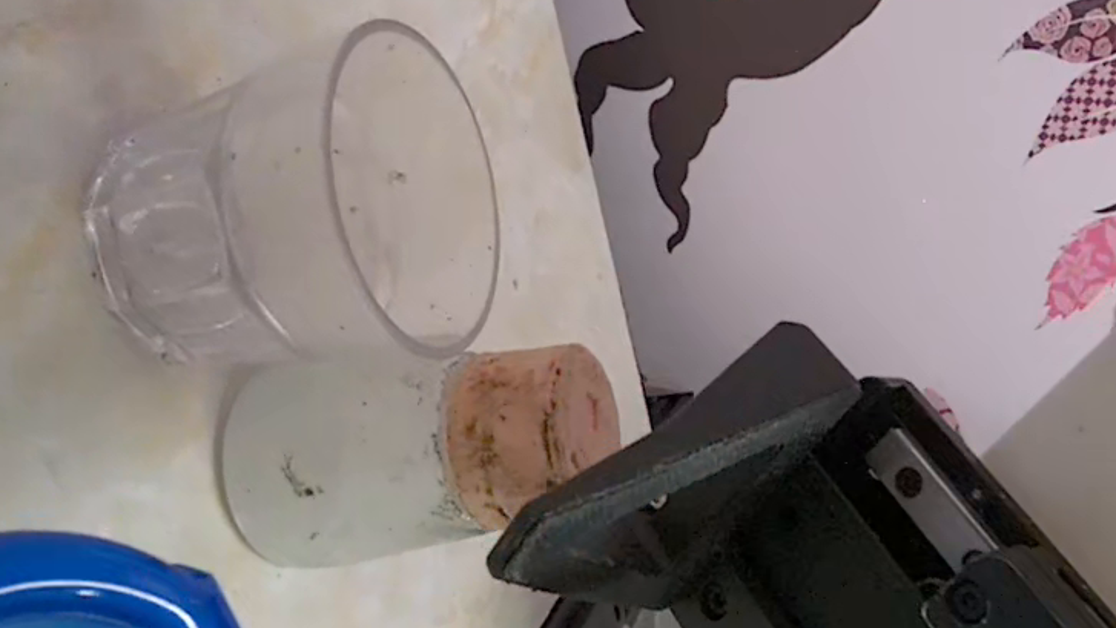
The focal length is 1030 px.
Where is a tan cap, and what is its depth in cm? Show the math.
Pixel: (531, 409)
Edge pixels: (446, 447), (621, 425)
Apparent size = sqrt((621 - 446)^2 + (447 - 425)^2) = 176 px
Physical size ≈ 5.3 cm
Distance from the camera = focal length * physical size / apparent size = 1030 * 5.3 / 176 = 31.0 cm
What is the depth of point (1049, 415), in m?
0.195
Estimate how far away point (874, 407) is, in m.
0.219
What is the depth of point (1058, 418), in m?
0.193
